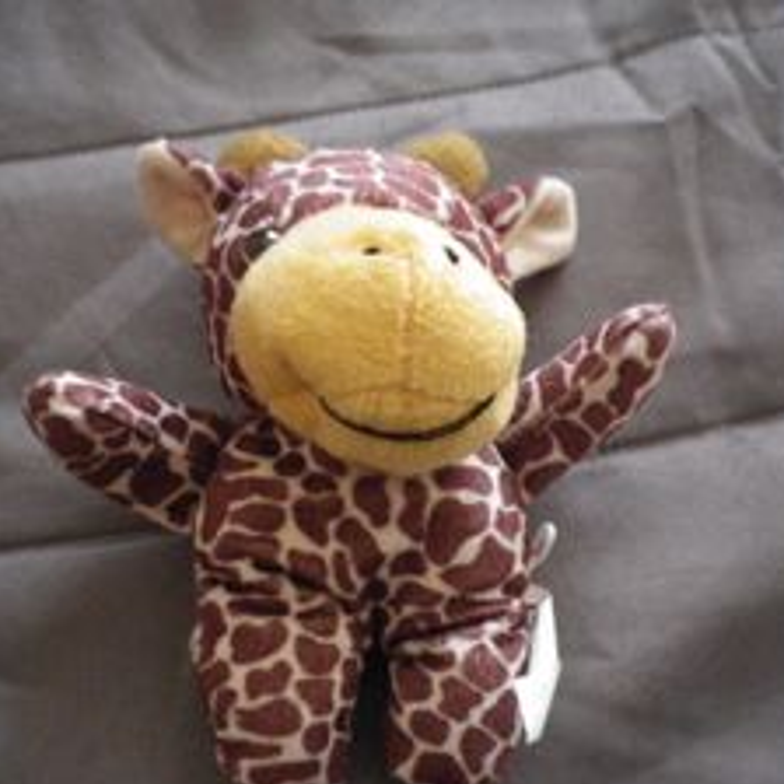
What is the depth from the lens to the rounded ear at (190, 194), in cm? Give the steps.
Opposite edges: (137, 152), (230, 199)
Real size parallel to the image plane ~ 2.8 cm
Size in pixels = sqrt((230 - 137)**2 + (199 - 152)**2) = 104 px
Focal length ~ 990 px
Depth = focal length * real size / size in pixels = 990 * 2.8 / 104 = 26.7 cm
